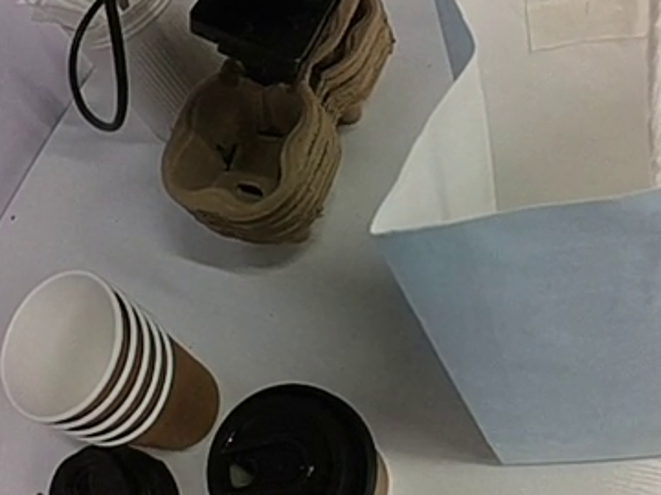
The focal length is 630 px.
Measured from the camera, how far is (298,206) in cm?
39.4

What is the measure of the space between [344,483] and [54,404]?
0.165 m

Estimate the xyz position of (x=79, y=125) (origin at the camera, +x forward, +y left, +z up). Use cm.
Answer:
(62.2, 26.8, 12.8)

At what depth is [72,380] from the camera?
34.4 cm

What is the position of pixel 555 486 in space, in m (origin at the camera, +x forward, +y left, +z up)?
(0.332, -0.131, -0.141)

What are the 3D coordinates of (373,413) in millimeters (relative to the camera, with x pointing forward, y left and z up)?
(390, -27, -106)

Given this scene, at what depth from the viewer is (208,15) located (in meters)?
0.308

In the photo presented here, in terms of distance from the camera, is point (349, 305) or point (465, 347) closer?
point (465, 347)

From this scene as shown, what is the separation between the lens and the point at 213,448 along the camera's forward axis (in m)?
0.307

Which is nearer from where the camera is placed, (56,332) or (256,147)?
(56,332)

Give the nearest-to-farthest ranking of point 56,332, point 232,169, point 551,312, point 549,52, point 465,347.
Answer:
point 551,312 → point 465,347 → point 549,52 → point 56,332 → point 232,169

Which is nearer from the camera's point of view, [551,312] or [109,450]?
[551,312]

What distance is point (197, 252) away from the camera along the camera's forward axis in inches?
19.40

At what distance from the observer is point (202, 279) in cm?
48.0

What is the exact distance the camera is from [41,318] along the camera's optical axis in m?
0.342

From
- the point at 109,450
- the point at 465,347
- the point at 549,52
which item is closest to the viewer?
the point at 465,347

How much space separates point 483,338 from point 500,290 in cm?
3.0

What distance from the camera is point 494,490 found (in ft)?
1.127

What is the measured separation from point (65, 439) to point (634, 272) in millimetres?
457

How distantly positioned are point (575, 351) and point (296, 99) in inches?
11.12

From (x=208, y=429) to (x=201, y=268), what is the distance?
0.133 meters

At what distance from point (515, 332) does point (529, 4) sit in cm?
11.0

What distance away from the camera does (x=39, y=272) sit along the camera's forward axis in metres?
0.547
